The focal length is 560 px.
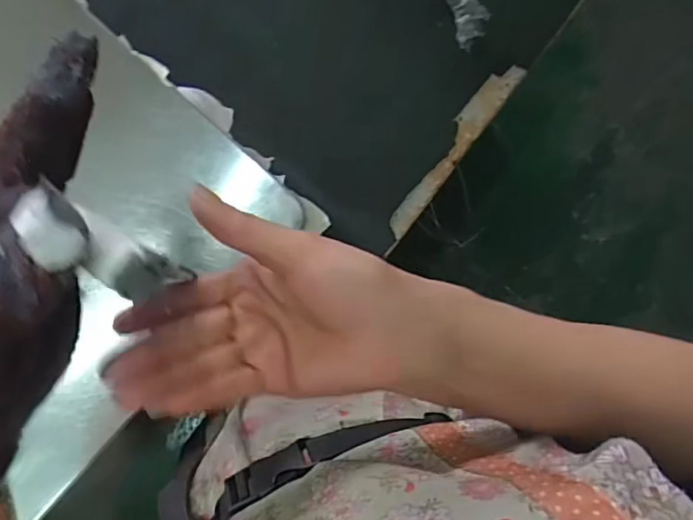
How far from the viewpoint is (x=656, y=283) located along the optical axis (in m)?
1.336

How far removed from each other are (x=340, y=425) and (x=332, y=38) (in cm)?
55.1

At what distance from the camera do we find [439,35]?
74.5 centimetres

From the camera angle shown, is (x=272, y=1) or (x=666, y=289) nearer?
(x=272, y=1)

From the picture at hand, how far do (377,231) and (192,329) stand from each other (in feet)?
1.508

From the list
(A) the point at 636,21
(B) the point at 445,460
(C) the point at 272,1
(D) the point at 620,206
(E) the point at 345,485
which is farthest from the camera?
(A) the point at 636,21

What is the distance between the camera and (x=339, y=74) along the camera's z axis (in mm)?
741

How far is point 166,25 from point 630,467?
0.707 metres

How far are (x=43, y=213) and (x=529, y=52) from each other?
707 millimetres

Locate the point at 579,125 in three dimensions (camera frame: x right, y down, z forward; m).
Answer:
(0.538, -0.311, 1.290)

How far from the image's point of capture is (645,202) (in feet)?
4.267

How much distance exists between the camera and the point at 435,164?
73.3 cm

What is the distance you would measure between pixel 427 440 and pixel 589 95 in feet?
3.935

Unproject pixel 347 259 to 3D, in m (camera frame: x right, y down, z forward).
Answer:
(0.001, 0.000, 0.264)

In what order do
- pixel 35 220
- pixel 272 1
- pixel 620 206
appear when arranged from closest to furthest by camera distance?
pixel 35 220, pixel 272 1, pixel 620 206

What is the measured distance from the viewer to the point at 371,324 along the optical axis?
26.6 centimetres

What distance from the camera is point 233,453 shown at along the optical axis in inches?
14.49

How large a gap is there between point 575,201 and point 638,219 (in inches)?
6.39

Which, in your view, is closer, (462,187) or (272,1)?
(272,1)

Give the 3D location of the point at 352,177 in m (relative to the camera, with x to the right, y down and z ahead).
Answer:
(0.008, -0.107, 0.724)

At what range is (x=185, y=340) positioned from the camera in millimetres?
274

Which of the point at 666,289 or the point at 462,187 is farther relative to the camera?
the point at 666,289

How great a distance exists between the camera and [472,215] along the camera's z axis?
1228 millimetres
